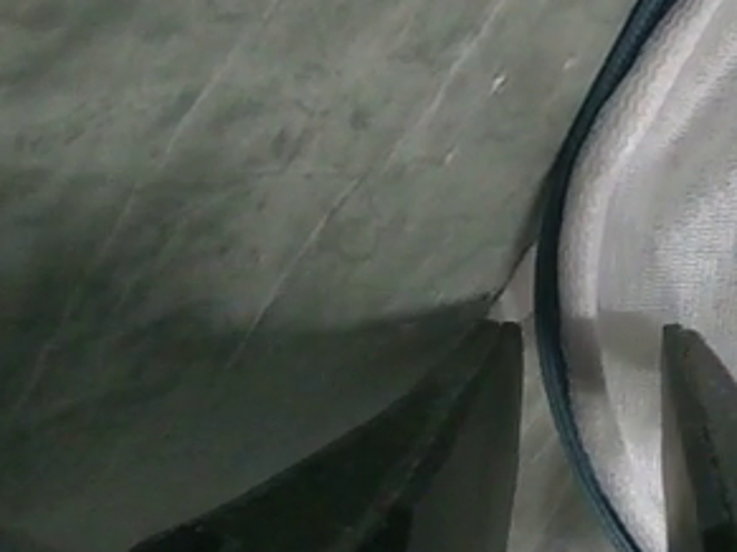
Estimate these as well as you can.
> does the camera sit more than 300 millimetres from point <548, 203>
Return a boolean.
False
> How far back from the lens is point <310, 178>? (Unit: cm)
Approx. 10.4 centimetres.
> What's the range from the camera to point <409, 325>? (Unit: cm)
Approx. 13.6 centimetres.
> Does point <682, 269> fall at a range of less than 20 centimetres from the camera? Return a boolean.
True
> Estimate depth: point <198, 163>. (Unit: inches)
Approx. 3.6 inches.
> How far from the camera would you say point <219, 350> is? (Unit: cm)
Approx. 11.0 centimetres.
